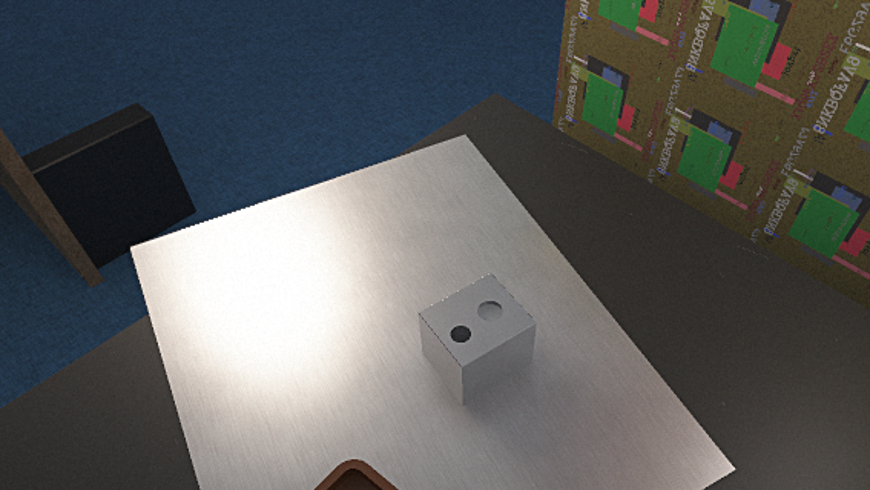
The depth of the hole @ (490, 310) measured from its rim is 0.5 cm.
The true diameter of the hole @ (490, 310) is 2.4 cm.
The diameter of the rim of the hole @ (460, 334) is 1.9 cm.
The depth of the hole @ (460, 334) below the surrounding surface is 1.6 cm.
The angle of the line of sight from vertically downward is 42 deg.
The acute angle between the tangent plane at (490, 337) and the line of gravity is 90 deg.
